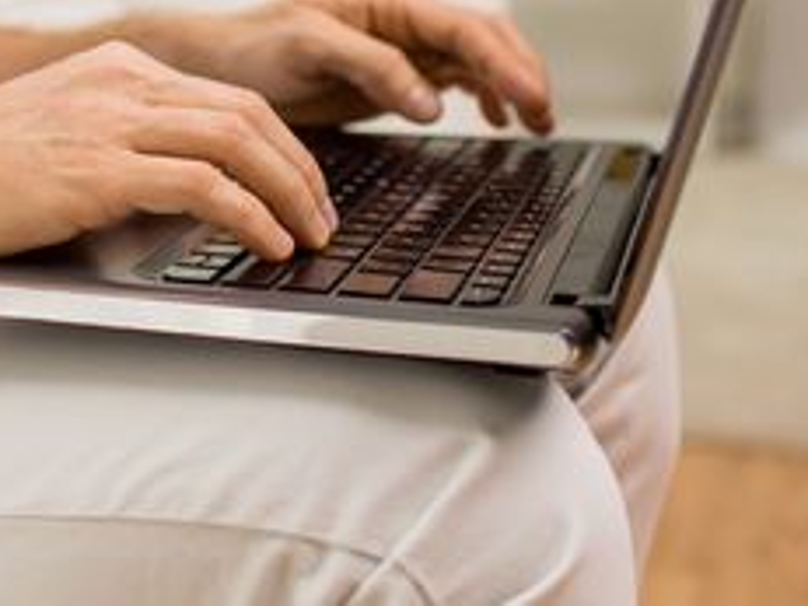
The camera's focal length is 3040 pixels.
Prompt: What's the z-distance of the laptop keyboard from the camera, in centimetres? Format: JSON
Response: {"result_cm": 104.9}

